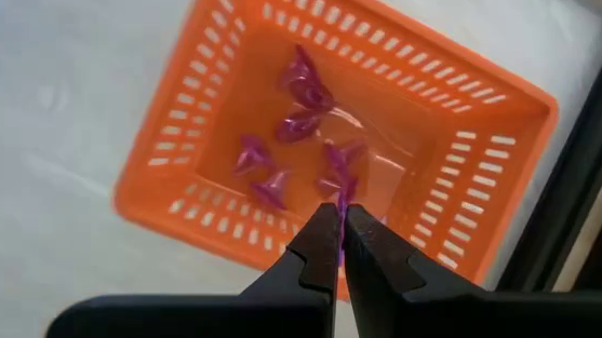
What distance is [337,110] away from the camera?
0.614 feet

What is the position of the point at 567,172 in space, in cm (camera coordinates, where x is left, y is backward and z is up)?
(-15.9, -20.1, -0.2)

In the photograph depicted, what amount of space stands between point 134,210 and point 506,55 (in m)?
0.208

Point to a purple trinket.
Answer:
[342, 201]

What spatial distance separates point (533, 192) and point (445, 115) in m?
0.079

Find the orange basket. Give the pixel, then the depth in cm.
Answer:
[337, 144], 18.9 cm

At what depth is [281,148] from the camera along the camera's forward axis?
0.610 feet

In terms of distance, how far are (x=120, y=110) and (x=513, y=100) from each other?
0.187 metres

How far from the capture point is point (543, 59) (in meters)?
0.200

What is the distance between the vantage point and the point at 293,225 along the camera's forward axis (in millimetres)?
184

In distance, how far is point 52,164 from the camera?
178 mm

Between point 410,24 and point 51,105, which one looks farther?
point 51,105

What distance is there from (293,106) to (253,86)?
0.023 m

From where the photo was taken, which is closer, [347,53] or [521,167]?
[521,167]

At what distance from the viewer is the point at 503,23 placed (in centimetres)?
19.5

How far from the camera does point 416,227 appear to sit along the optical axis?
0.194 meters

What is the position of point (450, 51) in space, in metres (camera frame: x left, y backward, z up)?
(-0.060, -0.137, 0.047)

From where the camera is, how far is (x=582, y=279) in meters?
0.214

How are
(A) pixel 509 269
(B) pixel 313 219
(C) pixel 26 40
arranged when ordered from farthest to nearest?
(A) pixel 509 269 → (C) pixel 26 40 → (B) pixel 313 219
